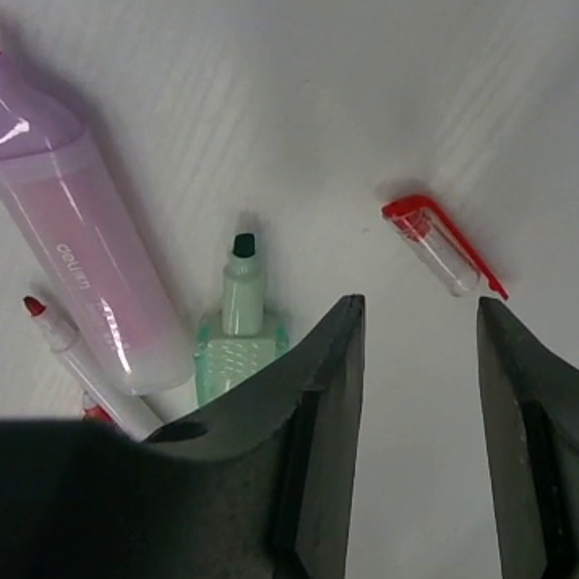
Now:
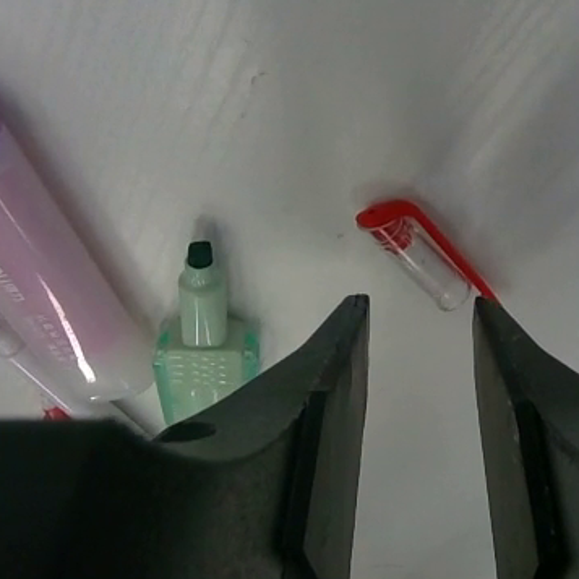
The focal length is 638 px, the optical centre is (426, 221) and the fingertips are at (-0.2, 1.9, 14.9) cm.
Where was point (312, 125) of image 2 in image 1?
[344, 126]
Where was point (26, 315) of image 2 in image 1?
[89, 302]
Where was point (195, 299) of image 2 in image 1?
[238, 287]
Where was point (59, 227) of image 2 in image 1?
[123, 220]
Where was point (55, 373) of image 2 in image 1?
[105, 365]
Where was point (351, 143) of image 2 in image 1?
[377, 142]
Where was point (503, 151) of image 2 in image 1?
[504, 149]
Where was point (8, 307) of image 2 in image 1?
[74, 295]
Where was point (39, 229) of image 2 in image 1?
[107, 221]
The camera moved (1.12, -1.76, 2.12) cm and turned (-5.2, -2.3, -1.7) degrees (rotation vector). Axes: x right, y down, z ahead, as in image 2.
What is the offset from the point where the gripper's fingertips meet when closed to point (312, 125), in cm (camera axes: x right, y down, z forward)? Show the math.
Match in image 1: (344, 126)
Lens distortion: small
With the camera's turn undone = (344, 126) rotated by (5.2, 2.3, 1.7) degrees = (372, 64)
Parallax in y = 64 - 125 = -61 px
Pixels from centre = 64 - 221 = -157 px
Depth = (focal length × move down - pixels from centre × move ahead) / parallax = (638 × (-1.76) - (-157) × 2.12) / (-61) = (-1122.88 - (-332.84)) / (-61) = -790.04 / (-61) = 13.0 cm
Right of the camera = (x - centre x) × depth / focal length = (312 - 426) × 13.0 / 638 = -2.3 cm
Down from the camera = (y - centre y) × depth / focal length = (125 - 221) × 13.0 / 638 = -2.0 cm
Offset = (right, down, depth) - fingertips = (-2.3, -2.0, 13.0) - (-0.2, 1.9, 14.9) = (-2.1, -3.9, -1.9) cm
If I closed now, would that point be between the fingertips? no
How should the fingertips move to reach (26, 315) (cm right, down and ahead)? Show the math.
Match in image 1: (89, 302)
Lens distortion: small
With the camera's turn undone = (89, 302) rotated by (5.2, 2.3, 1.7) degrees = (122, 233)
Parallax in x = 122 - 26 = 96 px
Pixels from centre = 122 - 426 = -304 px
Depth = (focal length × move right - pixels from centre × move ahead) / parallax = (638 × 1.12 - (-304) × 2.12) / 96 = (714.56 - (-644.48)) / 96 = 1359.04 / 96 = 14.2 cm
Right of the camera = (x - centre x) × depth / focal length = (26 - 426) × 14.2 / 638 = -8.9 cm
Down from the camera = (y - centre y) × depth / focal length = (315 - 221) × 14.2 / 638 = 2.1 cm
Offset = (right, down, depth) - fingertips = (-8.9, 2.1, 14.2) - (-0.2, 1.9, 14.9) = (-8.7, 0.2, -0.7) cm
If I closed now, would that point be between the fingertips? no
